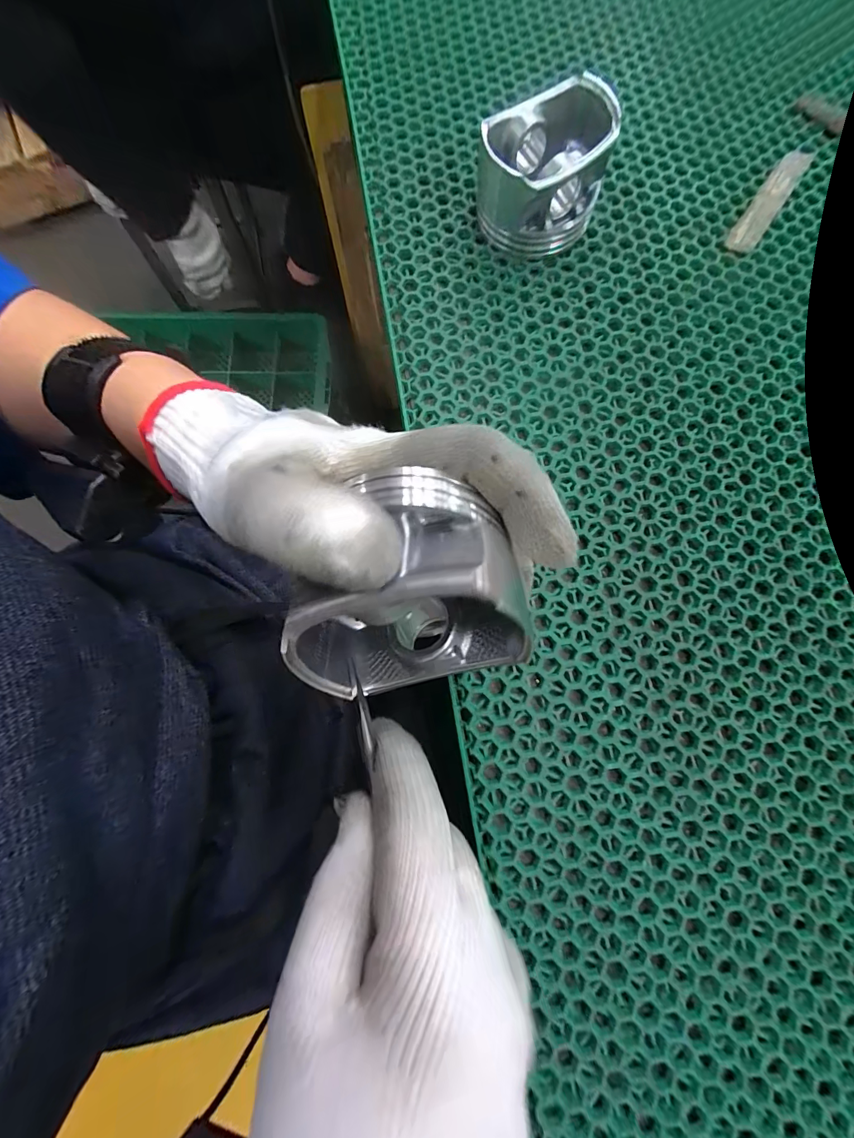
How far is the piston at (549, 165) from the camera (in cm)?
24.7
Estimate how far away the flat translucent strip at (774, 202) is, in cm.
26.9
